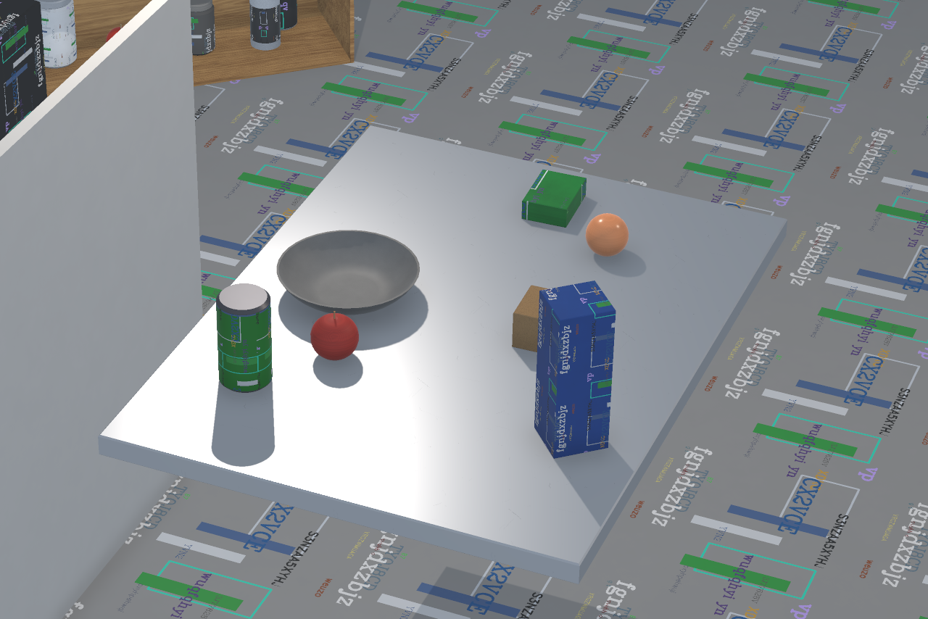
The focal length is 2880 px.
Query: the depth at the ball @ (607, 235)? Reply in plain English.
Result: The ball @ (607, 235) appears at a camera distance of 3.74m.
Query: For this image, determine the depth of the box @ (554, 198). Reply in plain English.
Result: The estimated depth of the box @ (554, 198) from the camera is 3.84m.
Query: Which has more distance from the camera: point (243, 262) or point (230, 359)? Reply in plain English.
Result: Comparing how far point (230, 359) and point (243, 262) are from the camera, the farther is point (243, 262).
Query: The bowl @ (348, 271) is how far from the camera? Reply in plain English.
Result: By my estimate, the bowl @ (348, 271) is 3.73m from the camera.
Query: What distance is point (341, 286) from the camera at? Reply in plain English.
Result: Point (341, 286) appears at a camera distance of 3.70m.
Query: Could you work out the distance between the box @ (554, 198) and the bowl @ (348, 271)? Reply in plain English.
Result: The direct distance between the box @ (554, 198) and the bowl @ (348, 271) works out to 0.31m.
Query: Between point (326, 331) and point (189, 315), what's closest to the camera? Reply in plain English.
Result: Comparing point (326, 331) with point (189, 315), the nearer to the camera is point (326, 331).
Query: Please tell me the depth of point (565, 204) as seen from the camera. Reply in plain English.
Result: The distance between the lens and point (565, 204) is 3.83m.
